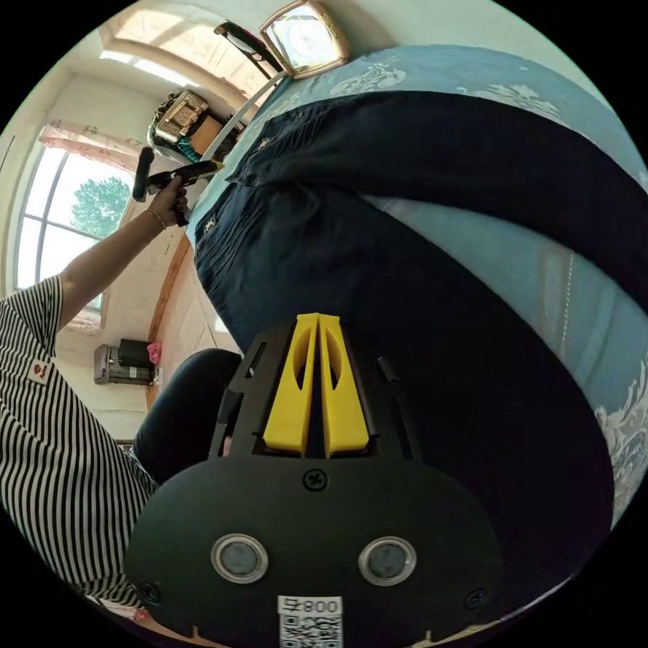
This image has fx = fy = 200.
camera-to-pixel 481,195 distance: 0.192 meters
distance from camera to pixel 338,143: 0.342 meters
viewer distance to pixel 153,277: 3.262 meters
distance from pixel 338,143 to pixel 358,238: 0.270 meters
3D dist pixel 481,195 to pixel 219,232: 0.666 meters
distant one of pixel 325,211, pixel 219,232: Pixel 219,232
